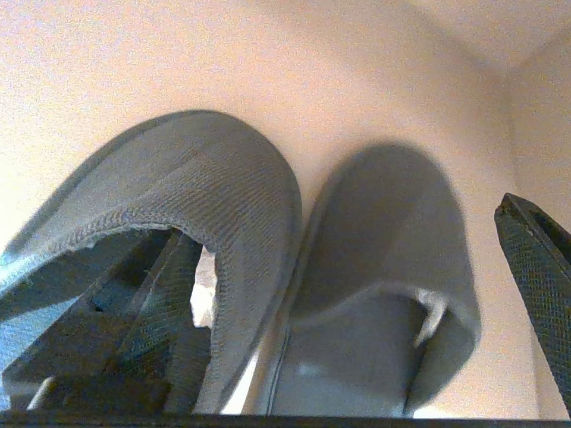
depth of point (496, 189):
388mm
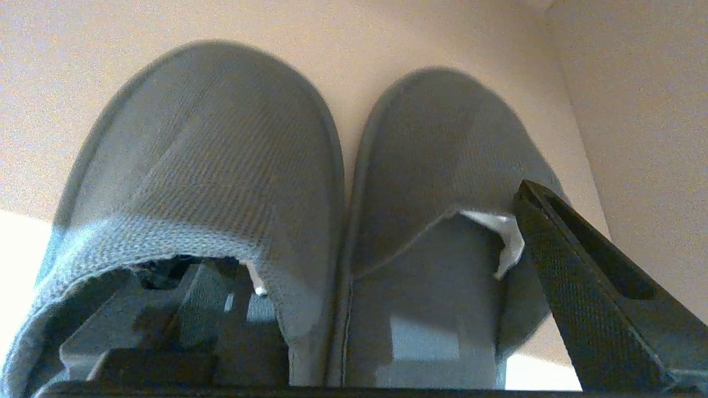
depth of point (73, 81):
172mm
